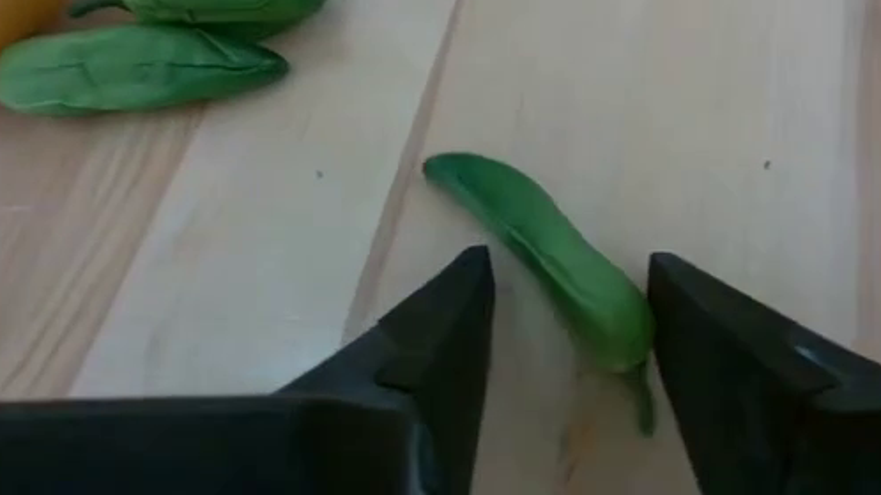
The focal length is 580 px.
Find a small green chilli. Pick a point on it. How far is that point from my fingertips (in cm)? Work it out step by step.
Where the fingertips would meet: at (570, 282), depth: about 11.0 cm
Small green chilli: at (600, 301), depth: about 9.5 cm
Ahead = object depth - fingertip depth = 9.5 - 11.0 = -1.5 cm
Right of the fingertips: about 0.4 cm
Down from the fingertips: about 0.1 cm
Distance = sqrt(ahead^2 + right^2 + down^2) = sqrt((-1.5)^2 + 0.4^2 + 0.1^2) = 1.6 cm
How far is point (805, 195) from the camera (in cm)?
11.4
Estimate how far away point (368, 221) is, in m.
0.110
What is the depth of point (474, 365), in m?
0.085
